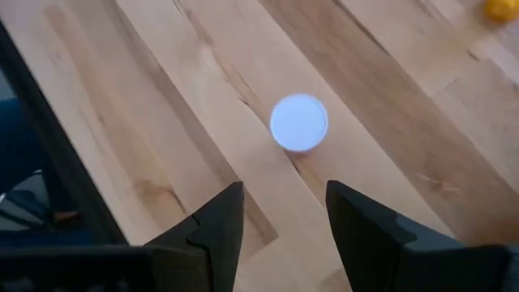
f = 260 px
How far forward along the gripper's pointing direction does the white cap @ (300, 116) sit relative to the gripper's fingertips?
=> 20 mm
